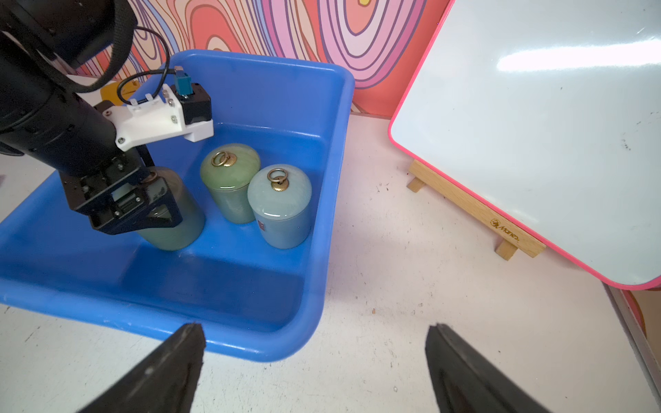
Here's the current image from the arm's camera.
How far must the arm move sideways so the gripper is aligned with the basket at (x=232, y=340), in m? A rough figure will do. left: 0.07
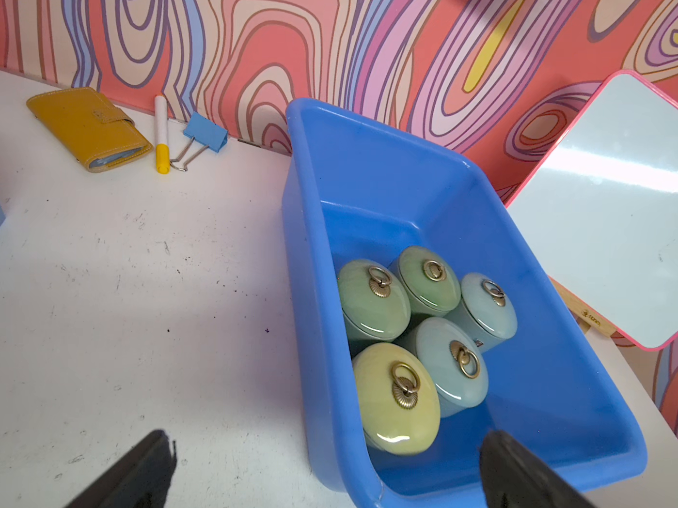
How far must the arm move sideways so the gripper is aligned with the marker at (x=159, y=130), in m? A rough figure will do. left: 0.21
